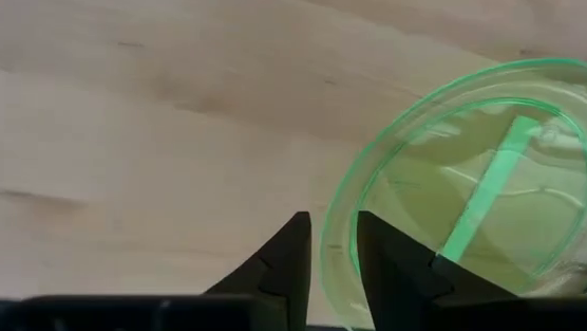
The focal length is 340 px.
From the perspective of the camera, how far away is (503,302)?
4.2 cm

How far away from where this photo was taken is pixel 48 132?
0.12 metres

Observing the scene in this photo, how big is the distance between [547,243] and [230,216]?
0.15m

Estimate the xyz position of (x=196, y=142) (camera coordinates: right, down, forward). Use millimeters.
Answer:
(-35, -8, 126)

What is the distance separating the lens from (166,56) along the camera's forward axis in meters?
0.11

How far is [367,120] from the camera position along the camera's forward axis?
0.426 ft

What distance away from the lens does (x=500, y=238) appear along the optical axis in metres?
0.16

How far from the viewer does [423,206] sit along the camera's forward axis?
0.486 ft

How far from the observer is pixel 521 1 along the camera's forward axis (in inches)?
4.59

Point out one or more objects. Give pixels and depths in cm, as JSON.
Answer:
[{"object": "lime plate", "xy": [498, 184], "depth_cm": 14.7}]

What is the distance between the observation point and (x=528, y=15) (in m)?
0.12

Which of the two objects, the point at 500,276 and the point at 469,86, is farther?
the point at 500,276

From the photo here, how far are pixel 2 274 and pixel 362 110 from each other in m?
0.16

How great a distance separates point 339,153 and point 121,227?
0.300 ft

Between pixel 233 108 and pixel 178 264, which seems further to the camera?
pixel 178 264

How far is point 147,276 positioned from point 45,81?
86 millimetres

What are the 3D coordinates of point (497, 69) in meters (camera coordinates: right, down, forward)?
(0.078, -0.037, 0.126)

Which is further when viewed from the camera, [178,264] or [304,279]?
[178,264]
